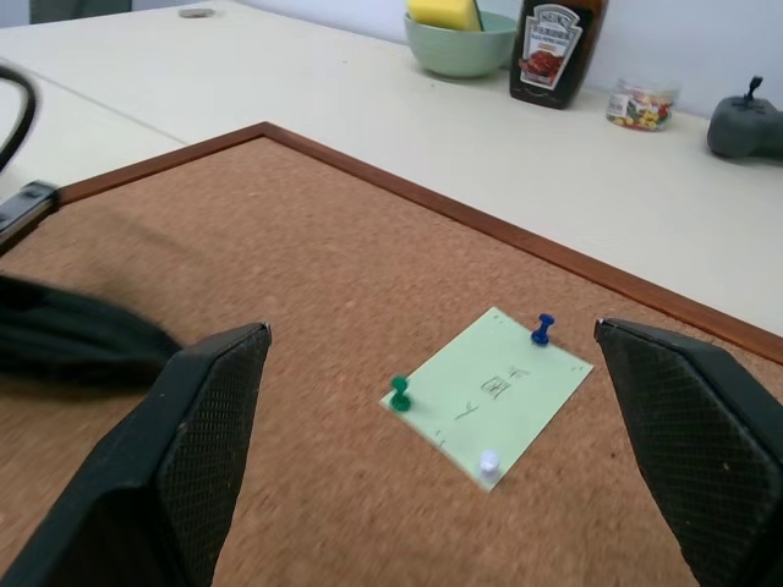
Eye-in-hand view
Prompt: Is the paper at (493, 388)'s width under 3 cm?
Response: No

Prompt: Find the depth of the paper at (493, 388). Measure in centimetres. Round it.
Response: 19 cm

